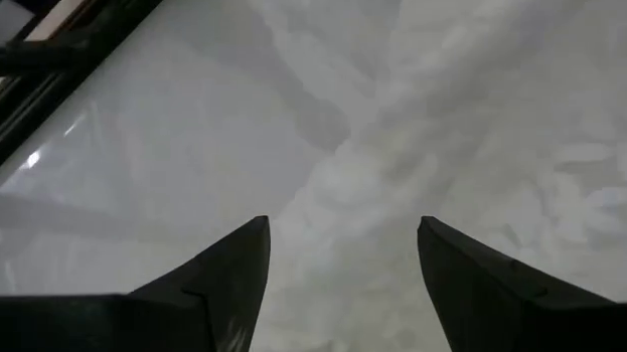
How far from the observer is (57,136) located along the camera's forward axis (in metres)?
0.348

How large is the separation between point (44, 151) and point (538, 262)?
0.452 m

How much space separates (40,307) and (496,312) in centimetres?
8.1

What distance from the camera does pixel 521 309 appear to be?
64 mm

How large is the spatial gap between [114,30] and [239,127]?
20.8cm

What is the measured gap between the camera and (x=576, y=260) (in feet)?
0.547

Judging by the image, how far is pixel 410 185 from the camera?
8.09 inches

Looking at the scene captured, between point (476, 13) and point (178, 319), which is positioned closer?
point (178, 319)

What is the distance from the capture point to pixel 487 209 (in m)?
0.187

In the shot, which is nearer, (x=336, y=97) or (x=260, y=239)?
(x=260, y=239)

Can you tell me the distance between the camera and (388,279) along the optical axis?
194 mm

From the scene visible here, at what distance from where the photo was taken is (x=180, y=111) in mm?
288

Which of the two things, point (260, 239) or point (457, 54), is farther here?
point (457, 54)

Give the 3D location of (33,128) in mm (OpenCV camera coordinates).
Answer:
(-315, -54, 362)

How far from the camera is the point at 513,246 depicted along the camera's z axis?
0.583 feet

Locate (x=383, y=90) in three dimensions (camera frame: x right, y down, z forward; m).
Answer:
(0.049, -0.060, 0.230)

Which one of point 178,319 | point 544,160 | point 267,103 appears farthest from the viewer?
point 267,103

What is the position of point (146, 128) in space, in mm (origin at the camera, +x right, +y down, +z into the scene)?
(-154, -44, 299)

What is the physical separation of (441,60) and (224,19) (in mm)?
199

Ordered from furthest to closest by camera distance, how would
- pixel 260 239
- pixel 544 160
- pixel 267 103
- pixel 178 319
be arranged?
pixel 267 103, pixel 544 160, pixel 260 239, pixel 178 319

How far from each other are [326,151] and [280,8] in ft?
0.470

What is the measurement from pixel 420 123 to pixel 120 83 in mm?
299

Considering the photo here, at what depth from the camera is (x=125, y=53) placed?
1.128ft
